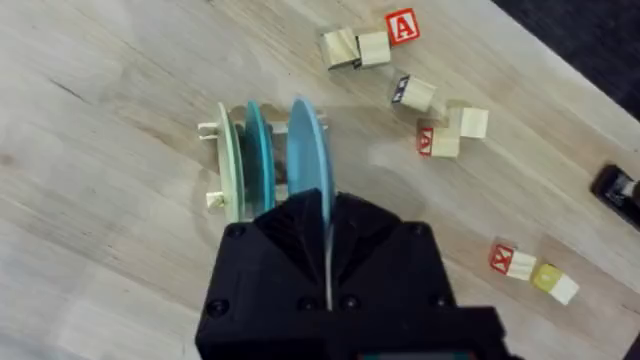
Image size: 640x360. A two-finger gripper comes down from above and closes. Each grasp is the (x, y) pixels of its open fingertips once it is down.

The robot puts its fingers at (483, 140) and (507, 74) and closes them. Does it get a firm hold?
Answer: No

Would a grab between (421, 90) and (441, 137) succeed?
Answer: No

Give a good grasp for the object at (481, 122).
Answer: [[446, 97], [450, 165]]

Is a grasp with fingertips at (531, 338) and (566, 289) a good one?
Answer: No

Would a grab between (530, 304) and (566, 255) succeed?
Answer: Yes

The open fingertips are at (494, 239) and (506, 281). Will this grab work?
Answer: Yes

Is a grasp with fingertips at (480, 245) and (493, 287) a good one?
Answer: No

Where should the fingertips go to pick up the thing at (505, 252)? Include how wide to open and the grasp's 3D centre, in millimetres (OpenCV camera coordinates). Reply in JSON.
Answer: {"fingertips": [[502, 277], [511, 238]], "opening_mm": 49, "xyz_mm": [217, 100, 436]}

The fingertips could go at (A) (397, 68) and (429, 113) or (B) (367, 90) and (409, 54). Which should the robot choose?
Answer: A

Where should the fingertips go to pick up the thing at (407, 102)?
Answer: [[405, 118], [410, 70]]

